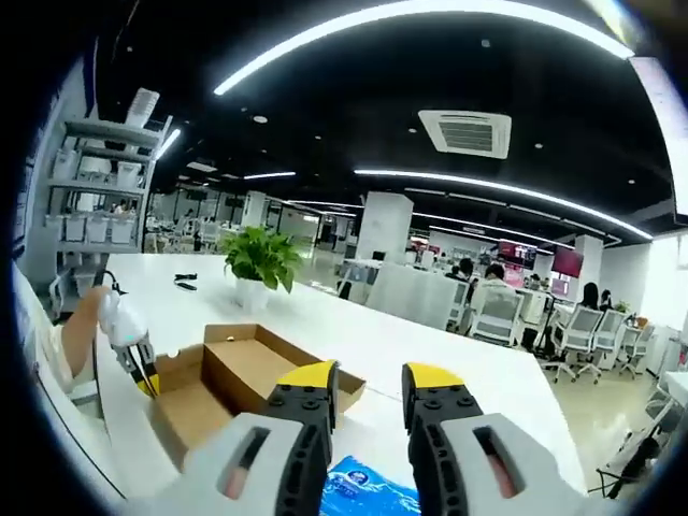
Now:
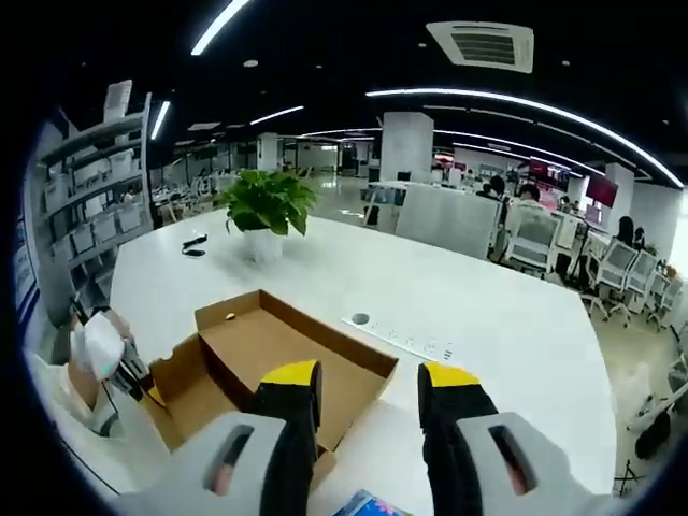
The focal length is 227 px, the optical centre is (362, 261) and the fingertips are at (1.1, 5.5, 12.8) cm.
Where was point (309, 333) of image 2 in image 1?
[296, 362]
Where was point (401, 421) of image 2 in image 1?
[368, 434]
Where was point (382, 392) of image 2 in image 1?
[353, 406]
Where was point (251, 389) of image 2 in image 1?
[260, 394]
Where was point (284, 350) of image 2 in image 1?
[276, 370]
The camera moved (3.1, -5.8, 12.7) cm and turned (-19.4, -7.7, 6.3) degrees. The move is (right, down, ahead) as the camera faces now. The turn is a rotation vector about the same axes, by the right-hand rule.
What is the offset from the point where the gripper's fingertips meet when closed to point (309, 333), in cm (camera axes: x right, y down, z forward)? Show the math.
Same point in image 1: (296, 362)
Lens distortion: too large to triangulate
Depth ≈ 36.7 cm
Right of the camera ≈ -9.1 cm
Down from the camera ≈ 12.3 cm
Offset = (right, down, depth) - fingertips = (-9.1, 12.3, 36.7) - (1.1, 5.5, 12.8) = (-10.2, 6.8, 23.9) cm
Would the fingertips close on that exact spot? no
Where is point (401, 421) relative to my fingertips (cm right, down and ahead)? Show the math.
Same point in image 1: (368, 434)
Lens distortion: too large to triangulate
Depth ≈ 28.4 cm
Right of the camera ≈ 6.1 cm
Down from the camera ≈ 24.9 cm
Offset = (right, down, depth) - fingertips = (6.1, 24.9, 28.4) - (1.1, 5.5, 12.8) = (5.0, 19.4, 15.6) cm
Would the fingertips close on that exact spot? no
